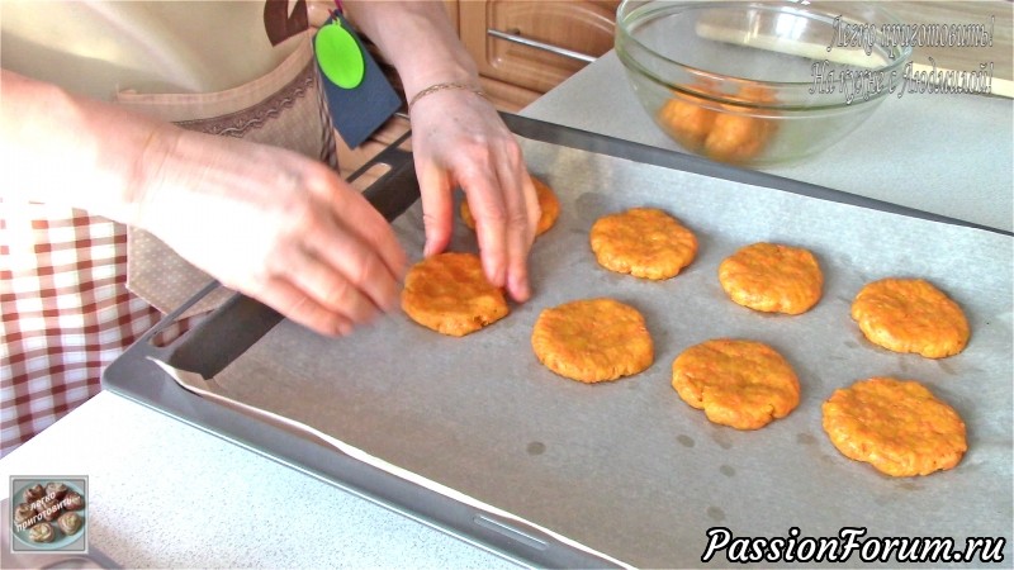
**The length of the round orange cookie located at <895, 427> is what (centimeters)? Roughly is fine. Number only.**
8

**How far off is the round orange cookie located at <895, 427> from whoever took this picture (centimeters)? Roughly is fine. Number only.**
74

